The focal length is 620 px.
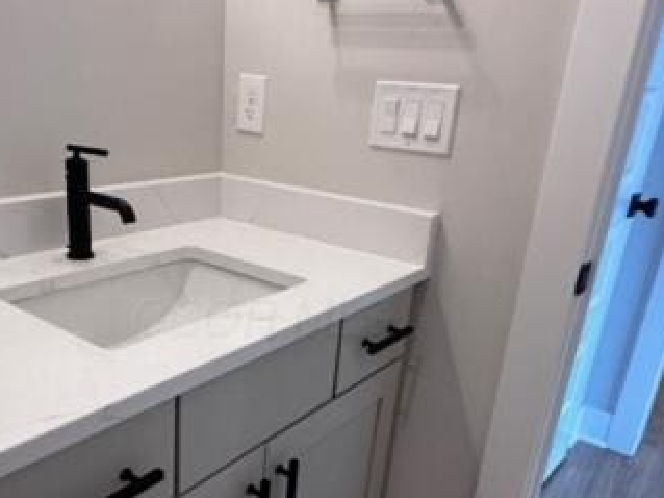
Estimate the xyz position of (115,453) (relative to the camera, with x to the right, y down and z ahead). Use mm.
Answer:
(-252, 237, 678)

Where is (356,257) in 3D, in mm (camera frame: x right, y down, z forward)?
(44, 22, 1295)

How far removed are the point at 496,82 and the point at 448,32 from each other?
131 mm

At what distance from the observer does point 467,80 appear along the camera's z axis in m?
1.20

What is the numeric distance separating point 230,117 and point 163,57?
0.22 metres

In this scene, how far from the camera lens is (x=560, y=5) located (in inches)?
43.3

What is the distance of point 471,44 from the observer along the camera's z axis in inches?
46.6

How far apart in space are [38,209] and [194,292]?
353 millimetres

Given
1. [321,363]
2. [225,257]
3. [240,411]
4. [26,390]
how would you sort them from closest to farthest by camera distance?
[26,390] < [240,411] < [321,363] < [225,257]

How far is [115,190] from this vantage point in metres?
1.28

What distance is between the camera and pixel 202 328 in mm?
861

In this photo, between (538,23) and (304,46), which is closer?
(538,23)

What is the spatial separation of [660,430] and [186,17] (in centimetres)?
228

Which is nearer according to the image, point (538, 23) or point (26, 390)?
point (26, 390)

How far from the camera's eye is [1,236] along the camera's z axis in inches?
42.1

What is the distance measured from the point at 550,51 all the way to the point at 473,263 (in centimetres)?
38

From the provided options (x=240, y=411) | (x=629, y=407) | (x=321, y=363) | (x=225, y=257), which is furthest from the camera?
(x=629, y=407)

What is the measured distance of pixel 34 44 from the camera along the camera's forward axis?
3.57 ft

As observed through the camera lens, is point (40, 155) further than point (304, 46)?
No

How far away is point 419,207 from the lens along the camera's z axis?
4.19ft

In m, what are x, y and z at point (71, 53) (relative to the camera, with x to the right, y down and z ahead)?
(-0.49, -0.36, 1.16)

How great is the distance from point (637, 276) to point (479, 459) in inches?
47.8

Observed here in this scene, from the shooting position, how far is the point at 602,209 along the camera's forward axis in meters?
1.14
